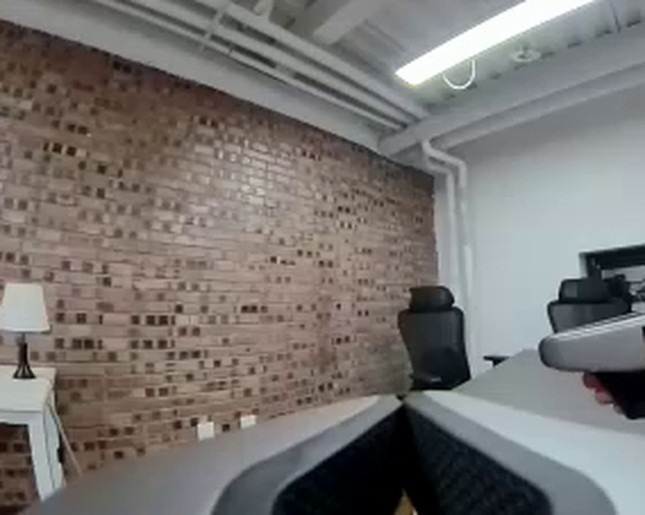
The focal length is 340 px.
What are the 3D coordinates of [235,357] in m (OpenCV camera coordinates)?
(-0.488, 0.553, 1.890)

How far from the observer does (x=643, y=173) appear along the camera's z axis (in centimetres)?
170.0

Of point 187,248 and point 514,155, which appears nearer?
point 187,248

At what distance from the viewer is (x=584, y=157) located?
2031 mm

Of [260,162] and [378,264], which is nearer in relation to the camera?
[260,162]

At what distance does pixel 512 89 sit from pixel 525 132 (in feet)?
2.291

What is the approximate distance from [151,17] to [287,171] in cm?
119.9

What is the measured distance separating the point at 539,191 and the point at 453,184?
0.755 meters

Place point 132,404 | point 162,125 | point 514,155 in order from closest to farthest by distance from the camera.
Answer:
point 132,404, point 162,125, point 514,155

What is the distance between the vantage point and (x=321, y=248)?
2320 millimetres

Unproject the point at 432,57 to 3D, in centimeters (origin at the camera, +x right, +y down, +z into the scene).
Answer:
(54.3, -103.2, 152.2)

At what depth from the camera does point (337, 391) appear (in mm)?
2270

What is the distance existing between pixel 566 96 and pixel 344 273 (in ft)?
6.344

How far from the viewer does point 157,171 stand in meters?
1.715

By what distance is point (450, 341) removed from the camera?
2.053 m

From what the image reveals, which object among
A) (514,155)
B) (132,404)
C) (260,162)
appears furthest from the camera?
(514,155)

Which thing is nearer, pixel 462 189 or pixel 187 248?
pixel 187 248

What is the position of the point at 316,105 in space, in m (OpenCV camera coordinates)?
(-0.064, -1.121, 2.393)

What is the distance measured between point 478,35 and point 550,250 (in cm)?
172.3

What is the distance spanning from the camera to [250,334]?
196.2cm

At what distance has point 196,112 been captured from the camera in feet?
6.077

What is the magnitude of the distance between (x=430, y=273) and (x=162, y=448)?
245.2cm

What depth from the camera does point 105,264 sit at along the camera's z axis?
153.8cm
